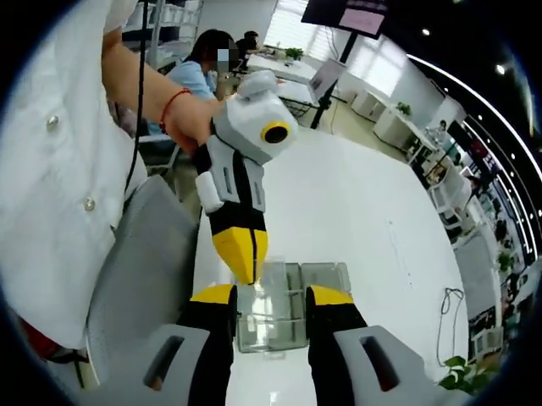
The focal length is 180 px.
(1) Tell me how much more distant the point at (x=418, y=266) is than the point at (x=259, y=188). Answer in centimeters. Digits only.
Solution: 25.3
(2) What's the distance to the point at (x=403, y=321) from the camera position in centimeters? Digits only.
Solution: 31.6
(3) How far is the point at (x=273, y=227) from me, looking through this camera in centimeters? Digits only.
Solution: 40.6
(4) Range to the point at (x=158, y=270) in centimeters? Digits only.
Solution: 24.3
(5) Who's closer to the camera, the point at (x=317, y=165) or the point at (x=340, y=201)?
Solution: point at (x=340, y=201)
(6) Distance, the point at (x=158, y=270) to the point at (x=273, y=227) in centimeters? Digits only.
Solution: 26.0
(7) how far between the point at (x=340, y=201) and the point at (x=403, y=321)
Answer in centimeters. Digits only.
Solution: 42.1
